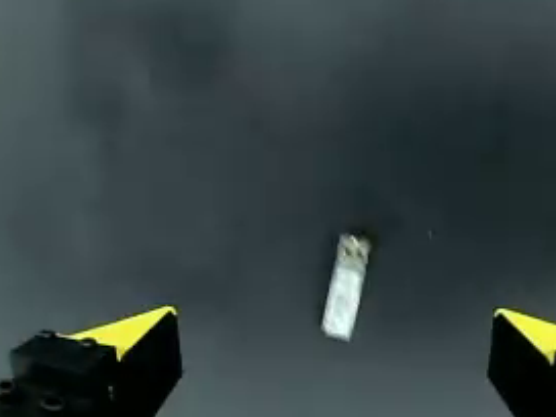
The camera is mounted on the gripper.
Okay, the point at (x=58, y=244) versus the point at (x=479, y=68): which one's closer to the camera? -> The point at (x=479, y=68).
The point at (x=467, y=148) or the point at (x=184, y=332), farther from camera? -> The point at (x=184, y=332).
From the camera's point of view, is the module located at (x=350, y=283) more than 0.11 m away? -> Yes.
The point at (x=293, y=74) and the module located at (x=350, y=283): distance (meters)? -> Roughly 0.117 m.
From where this photo was taken, how far away is the point at (x=264, y=142) (meters)? -> Roughly 0.237 m.
Estimate the distance that separates the point at (x=368, y=368) and the point at (x=479, y=68). Report lengths in meters. -> Roughly 0.172 m.
What's the z-distance of the point at (x=293, y=74) from the camera (meters)? -> Roughly 0.230 m.
